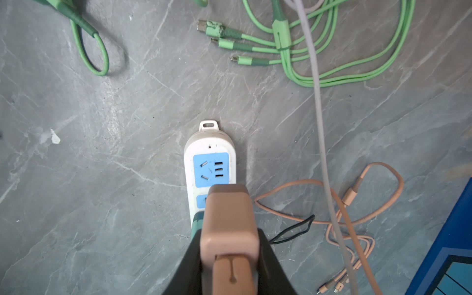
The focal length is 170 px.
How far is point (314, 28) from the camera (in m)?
0.164
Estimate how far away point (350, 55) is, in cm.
17.8
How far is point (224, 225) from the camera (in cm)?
7.6
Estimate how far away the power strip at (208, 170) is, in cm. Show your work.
Actual size ≈ 5.0 cm
Edge pixels: (185, 173), (235, 168)
Apparent size = sqrt((235 - 185)^2 + (173 - 168)^2) = 50 px
Distance = focal length * actual size / apparent size = 170 * 5.0 / 50 = 17.0 cm
